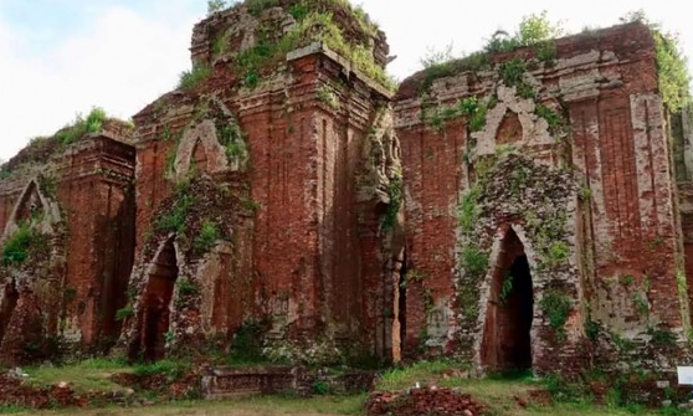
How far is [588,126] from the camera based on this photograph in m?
13.2

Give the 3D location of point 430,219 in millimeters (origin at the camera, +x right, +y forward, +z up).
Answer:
(1601, 14372, -213)

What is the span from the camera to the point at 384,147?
54.9 ft

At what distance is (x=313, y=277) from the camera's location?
14380 mm

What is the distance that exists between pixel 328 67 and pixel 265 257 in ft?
13.6

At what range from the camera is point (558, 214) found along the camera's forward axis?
40.5ft

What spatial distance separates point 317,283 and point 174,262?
345cm

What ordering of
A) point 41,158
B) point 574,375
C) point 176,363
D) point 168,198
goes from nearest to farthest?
point 574,375
point 176,363
point 168,198
point 41,158

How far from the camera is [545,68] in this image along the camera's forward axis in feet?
45.1

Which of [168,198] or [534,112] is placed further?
[168,198]

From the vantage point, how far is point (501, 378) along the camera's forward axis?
12.2 meters

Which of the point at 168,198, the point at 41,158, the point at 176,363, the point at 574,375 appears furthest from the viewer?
the point at 41,158

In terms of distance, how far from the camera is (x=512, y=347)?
13137mm

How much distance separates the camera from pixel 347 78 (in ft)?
53.0

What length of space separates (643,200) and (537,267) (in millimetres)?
2134

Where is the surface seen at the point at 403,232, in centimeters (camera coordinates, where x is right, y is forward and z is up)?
(120, 1592, -53)

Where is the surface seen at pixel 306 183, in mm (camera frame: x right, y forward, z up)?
(-802, 14892, 493)

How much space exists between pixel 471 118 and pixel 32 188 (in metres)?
12.6

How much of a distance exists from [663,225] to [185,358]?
8.64 m

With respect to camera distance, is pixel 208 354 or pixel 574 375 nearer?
pixel 574 375

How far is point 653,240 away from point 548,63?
12.2 feet

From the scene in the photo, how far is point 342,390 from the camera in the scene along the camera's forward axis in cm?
1363
